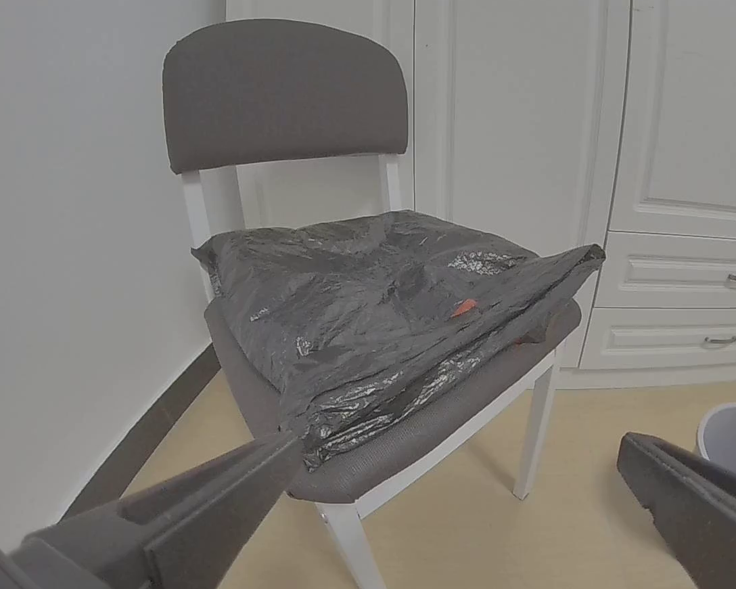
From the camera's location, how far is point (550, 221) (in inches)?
24.19

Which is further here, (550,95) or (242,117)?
(550,95)

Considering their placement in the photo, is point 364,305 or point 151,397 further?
point 151,397

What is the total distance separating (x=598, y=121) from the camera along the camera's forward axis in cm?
49.9

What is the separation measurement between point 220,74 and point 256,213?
1.299 ft

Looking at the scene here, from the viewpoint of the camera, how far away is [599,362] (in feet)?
2.405

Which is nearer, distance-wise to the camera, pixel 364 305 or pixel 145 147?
pixel 364 305

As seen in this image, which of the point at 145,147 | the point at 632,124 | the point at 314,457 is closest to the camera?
the point at 314,457

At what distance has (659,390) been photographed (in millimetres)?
713

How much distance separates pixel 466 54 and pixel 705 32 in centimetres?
48.1

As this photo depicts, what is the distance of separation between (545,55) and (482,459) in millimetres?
810

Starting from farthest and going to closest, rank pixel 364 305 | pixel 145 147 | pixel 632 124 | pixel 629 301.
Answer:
pixel 145 147, pixel 629 301, pixel 632 124, pixel 364 305

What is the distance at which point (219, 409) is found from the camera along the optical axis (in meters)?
0.904

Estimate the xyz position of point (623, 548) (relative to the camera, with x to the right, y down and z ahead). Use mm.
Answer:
(413, 468, 431)

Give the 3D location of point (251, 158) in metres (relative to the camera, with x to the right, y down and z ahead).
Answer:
(-0.166, -0.183, 0.468)

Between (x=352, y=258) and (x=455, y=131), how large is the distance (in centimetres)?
32.8

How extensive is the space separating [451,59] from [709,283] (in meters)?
0.759

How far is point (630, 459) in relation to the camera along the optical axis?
0.074m

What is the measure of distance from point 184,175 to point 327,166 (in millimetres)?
309

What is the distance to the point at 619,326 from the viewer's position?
674 millimetres

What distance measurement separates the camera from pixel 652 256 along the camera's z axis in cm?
57.7

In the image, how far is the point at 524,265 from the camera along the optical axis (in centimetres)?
40.7

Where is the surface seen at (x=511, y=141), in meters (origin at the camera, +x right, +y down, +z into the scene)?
(0.253, -0.282, 0.568)
